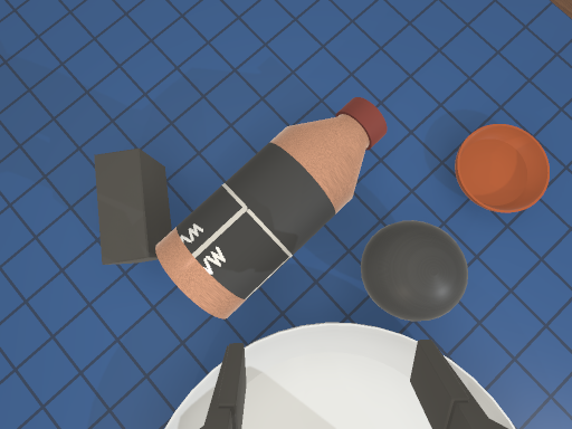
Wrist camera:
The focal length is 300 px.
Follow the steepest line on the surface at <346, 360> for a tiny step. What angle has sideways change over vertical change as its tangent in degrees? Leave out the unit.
90
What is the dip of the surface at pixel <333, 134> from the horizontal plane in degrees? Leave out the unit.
30
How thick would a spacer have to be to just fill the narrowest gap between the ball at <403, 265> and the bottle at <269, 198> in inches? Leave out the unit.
1.0
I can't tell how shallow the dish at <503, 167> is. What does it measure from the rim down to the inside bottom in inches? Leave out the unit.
0.4
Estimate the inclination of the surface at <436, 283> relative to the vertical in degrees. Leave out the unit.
80
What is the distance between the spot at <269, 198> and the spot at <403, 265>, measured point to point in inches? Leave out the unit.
2.9
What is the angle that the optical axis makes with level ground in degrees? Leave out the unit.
82
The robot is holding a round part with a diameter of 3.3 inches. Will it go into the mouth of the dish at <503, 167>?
no
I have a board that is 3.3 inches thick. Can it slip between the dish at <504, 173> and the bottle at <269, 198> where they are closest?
no
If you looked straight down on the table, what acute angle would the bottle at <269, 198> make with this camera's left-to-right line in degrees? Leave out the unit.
44
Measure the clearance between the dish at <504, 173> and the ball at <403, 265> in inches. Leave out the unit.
1.6
